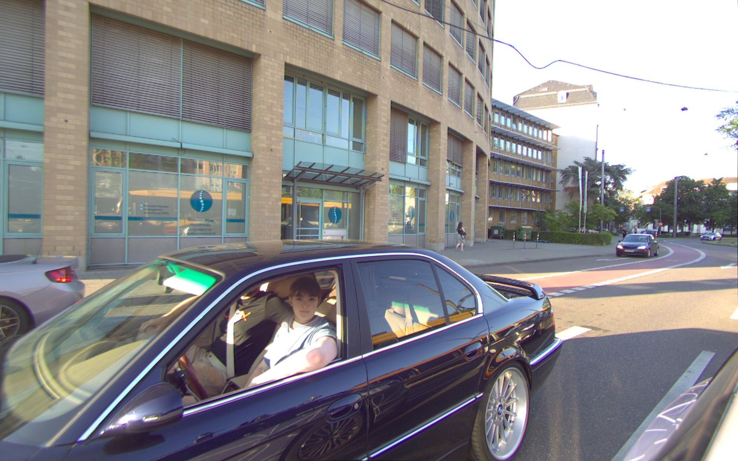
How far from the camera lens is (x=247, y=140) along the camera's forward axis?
1328 cm

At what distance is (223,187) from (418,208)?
10777 millimetres

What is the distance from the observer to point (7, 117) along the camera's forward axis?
970cm

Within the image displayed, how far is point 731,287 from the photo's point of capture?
417 inches

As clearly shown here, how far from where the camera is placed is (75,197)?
32.4 feet

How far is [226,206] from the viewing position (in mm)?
12870

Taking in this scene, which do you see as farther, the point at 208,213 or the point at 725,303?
the point at 208,213

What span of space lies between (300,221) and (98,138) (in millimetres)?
7961

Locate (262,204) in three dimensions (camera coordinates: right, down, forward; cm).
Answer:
(-343, -69, 1293)

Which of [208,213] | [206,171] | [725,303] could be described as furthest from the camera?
[206,171]

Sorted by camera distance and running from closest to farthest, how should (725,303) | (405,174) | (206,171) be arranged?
(725,303), (206,171), (405,174)

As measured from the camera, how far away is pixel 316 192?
51.7ft

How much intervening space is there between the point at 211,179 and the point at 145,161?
3147mm

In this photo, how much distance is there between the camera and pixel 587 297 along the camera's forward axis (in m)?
8.36

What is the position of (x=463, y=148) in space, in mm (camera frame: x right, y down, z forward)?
(6659, -4982, 25472)

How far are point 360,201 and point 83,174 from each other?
9.49m

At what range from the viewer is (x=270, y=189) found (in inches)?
515

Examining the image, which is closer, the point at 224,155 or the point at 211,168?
the point at 224,155

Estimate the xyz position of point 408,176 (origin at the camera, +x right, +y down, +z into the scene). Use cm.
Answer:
(219, -236, 1902)

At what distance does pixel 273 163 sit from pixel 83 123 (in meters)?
5.27

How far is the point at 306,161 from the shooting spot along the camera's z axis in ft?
48.7

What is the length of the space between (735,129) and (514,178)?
29904 mm
